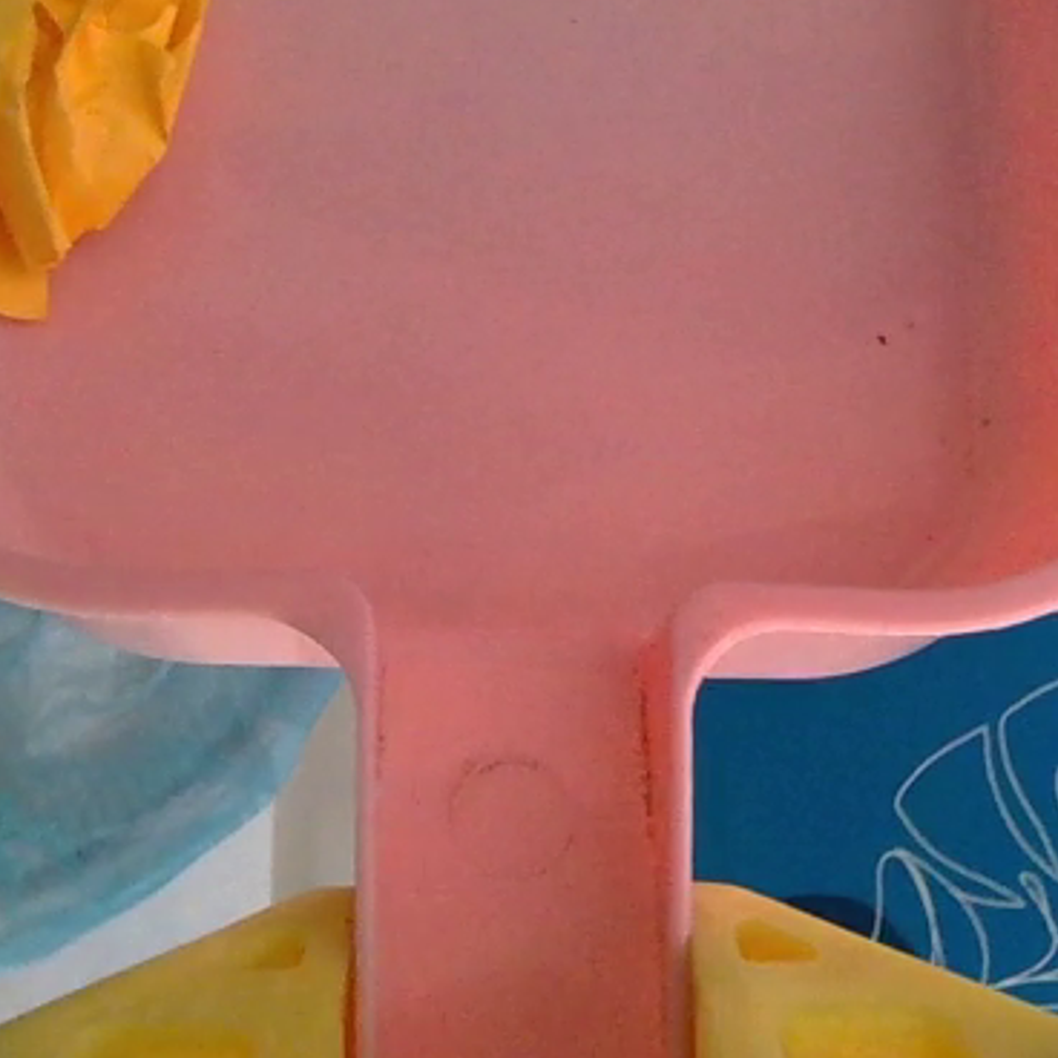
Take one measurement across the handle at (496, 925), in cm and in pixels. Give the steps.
True size ≈ 2.4 cm
Opposite edges: (357, 925), (685, 925)
Apparent size = 685 - 357 = 328 px
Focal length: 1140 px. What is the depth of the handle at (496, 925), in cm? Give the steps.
Depth = focal length · true size / apparent size = 1140 · 2.4 / 328 = 8.3 cm
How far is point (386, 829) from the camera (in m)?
0.084
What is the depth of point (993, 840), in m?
0.595
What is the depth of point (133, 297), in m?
0.139
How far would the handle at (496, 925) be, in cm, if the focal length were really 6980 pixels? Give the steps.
Depth = focal length · true size / apparent size = 6980 · 2.4 / 328 = 51.1 cm
